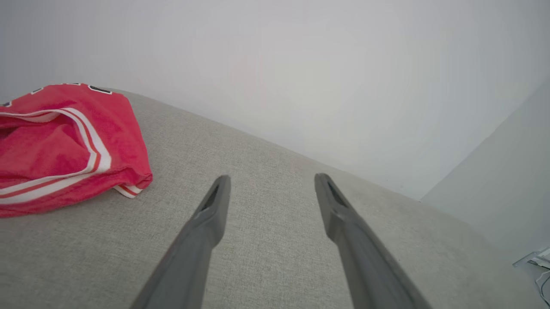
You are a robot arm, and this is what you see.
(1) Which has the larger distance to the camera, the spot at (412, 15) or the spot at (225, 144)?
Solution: The spot at (412, 15).
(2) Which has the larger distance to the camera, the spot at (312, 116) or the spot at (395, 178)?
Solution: The spot at (395, 178).
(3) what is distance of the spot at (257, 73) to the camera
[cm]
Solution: 51.7 cm.
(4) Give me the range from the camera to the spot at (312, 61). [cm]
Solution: 50.0 cm.
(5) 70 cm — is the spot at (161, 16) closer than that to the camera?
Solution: Yes.
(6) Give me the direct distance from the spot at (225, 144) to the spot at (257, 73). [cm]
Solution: 23.7 cm.
